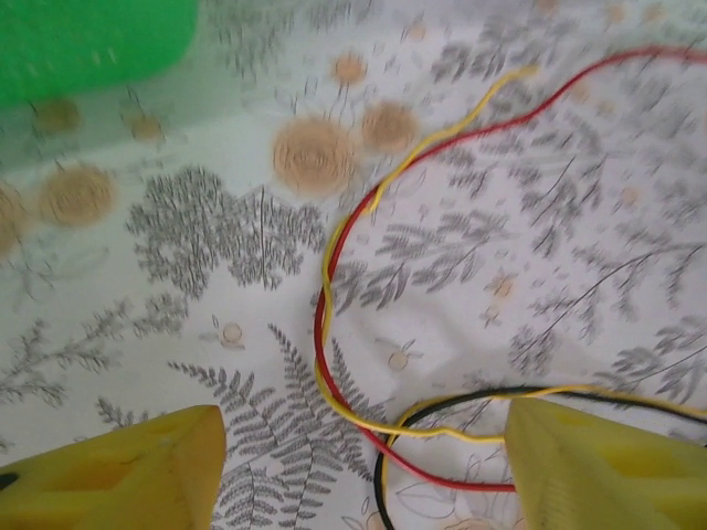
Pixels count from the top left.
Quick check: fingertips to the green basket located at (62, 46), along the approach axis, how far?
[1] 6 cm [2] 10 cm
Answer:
2
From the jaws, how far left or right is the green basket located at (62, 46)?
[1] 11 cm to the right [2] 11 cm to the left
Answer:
2
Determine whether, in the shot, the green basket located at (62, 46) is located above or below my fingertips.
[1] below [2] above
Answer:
2
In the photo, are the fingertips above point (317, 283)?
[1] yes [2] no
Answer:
2
